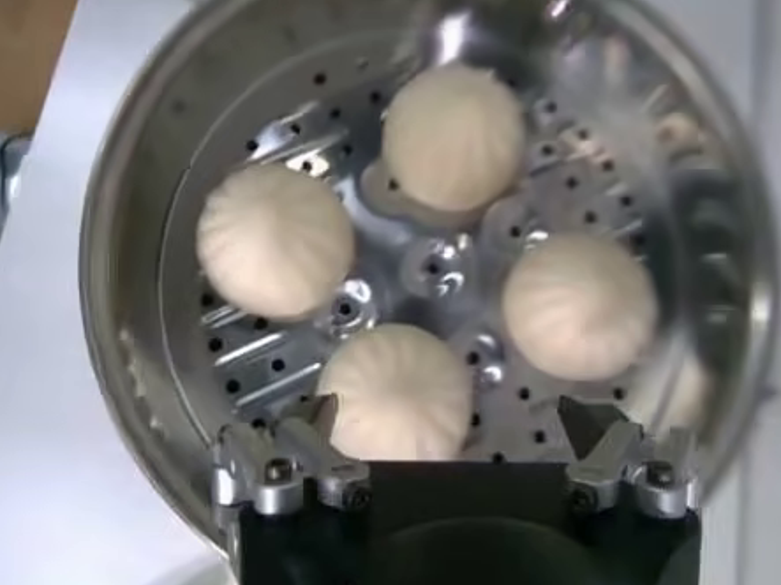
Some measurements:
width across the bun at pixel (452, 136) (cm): 7.2
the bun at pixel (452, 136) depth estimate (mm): 276
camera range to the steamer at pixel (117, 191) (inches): 9.5
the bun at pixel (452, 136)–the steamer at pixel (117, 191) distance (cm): 15.0
